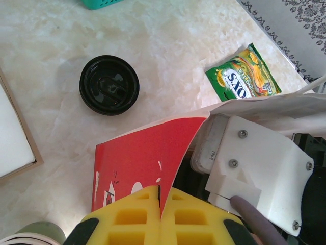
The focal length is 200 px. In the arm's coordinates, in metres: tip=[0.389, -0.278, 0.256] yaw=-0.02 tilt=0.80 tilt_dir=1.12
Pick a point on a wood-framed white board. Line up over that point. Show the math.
Wood-framed white board: pixel (12, 137)
Going straight down, the gripper lands at: (99, 182)
Error right in the image ≈ -0.108 m
Error up in the image ≈ 0.052 m
Image right, in the arm's axes = (cos(yaw), sin(yaw)) = (cos(-0.02), sin(-0.02)) = (1.000, -0.020)
Image up, in the arm's axes = (-sin(yaw), cos(yaw)) = (0.020, 1.000)
Move = error right * image right + error up * image up = -0.108 * (1.000, -0.020) + 0.052 * (0.020, 1.000) = (-0.107, 0.054) m
Goal = tip + move = (0.389, -0.278) + (-0.107, 0.054) = (0.282, -0.224) m
Length of the move = sqrt((-0.107)^2 + 0.054^2) = 0.120 m
Lined up before moving (within 0.02 m)? 0.120 >= 0.02, so no
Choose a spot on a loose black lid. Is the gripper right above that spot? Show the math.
Loose black lid: pixel (109, 84)
Going straight down, the gripper lands at: (99, 182)
Error right in the image ≈ 0.001 m
Error up in the image ≈ 0.149 m
Image right, in the arm's axes = (cos(yaw), sin(yaw)) = (cos(-0.02), sin(-0.02)) = (1.000, -0.020)
Image up, in the arm's axes = (-sin(yaw), cos(yaw)) = (0.020, 1.000)
Move = error right * image right + error up * image up = 0.001 * (1.000, -0.020) + 0.149 * (0.020, 1.000) = (0.004, 0.149) m
Goal = tip + move = (0.389, -0.278) + (0.004, 0.149) = (0.393, -0.129) m
Length of the move = sqrt(0.004^2 + 0.149^2) = 0.149 m
Lined up (within 0.02 m)? 0.149 >= 0.02, so no
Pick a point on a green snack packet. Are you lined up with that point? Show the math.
Green snack packet: pixel (243, 77)
Going straight down, the gripper lands at: (99, 182)
Error right in the image ≈ 0.275 m
Error up in the image ≈ 0.212 m
Image right, in the arm's axes = (cos(yaw), sin(yaw)) = (cos(-0.02), sin(-0.02)) = (1.000, -0.020)
Image up, in the arm's axes = (-sin(yaw), cos(yaw)) = (0.020, 1.000)
Move = error right * image right + error up * image up = 0.275 * (1.000, -0.020) + 0.212 * (0.020, 1.000) = (0.279, 0.206) m
Goal = tip + move = (0.389, -0.278) + (0.279, 0.206) = (0.668, -0.072) m
Length of the move = sqrt(0.279^2 + 0.206^2) = 0.347 m
Lined up (within 0.02 m)? 0.347 >= 0.02, so no
